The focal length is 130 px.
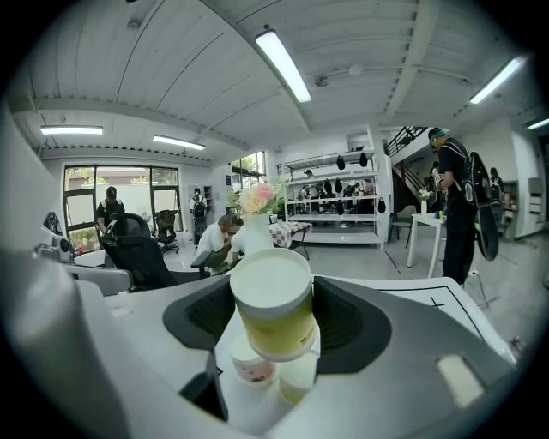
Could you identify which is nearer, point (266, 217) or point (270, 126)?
point (266, 217)

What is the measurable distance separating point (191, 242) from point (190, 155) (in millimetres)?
2886

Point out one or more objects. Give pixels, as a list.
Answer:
- pink-printed cup (251,370)

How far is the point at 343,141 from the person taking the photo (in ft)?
21.192

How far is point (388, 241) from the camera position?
2.262m

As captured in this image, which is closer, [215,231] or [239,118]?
[215,231]

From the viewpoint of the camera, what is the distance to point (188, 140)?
2.709 metres

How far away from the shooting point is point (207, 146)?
130.41 inches

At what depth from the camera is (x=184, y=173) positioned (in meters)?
3.816

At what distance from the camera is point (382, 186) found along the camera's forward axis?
85.57 inches

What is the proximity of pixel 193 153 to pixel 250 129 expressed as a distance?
86.25 inches

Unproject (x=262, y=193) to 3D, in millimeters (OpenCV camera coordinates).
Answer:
(-25, -43, 269)

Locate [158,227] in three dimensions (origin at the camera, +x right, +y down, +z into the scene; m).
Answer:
(-2.813, 0.331, 2.499)

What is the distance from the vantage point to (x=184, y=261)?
2388 mm

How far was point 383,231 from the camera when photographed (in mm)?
2178

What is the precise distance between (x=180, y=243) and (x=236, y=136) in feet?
11.597

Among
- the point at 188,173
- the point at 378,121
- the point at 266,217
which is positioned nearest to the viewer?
the point at 266,217

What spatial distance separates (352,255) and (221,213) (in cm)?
441.0
